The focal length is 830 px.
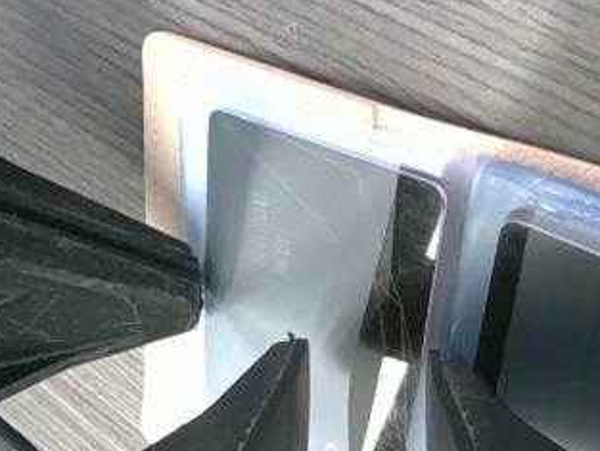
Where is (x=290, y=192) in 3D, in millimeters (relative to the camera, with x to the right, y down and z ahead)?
(-1, -6, 160)

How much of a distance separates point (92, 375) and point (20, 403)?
4.5 cm

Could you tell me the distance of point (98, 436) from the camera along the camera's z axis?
0.789 ft

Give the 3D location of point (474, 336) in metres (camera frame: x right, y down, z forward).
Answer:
(0.031, 0.019, 0.142)

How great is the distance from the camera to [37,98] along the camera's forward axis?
0.205m

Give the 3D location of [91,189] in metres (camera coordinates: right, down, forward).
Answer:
(-0.049, -0.008, 0.204)

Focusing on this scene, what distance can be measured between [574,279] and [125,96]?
0.105 meters

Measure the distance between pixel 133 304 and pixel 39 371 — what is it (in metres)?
0.024

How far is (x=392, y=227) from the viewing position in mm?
147

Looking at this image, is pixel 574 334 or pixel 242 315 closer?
pixel 574 334

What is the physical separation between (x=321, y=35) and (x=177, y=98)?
0.039 meters

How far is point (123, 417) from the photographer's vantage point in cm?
22.9

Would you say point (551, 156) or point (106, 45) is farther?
point (106, 45)

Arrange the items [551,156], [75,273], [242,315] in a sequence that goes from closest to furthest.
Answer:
[551,156] → [75,273] → [242,315]

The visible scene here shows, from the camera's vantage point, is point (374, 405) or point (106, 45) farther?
point (106, 45)

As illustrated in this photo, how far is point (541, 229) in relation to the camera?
0.130 metres

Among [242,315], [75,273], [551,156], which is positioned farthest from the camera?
[242,315]

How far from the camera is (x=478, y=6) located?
0.129 meters

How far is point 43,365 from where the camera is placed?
16.6 centimetres

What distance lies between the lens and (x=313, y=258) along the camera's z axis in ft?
0.525

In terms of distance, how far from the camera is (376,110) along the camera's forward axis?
14.6 cm

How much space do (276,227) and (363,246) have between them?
2.0cm
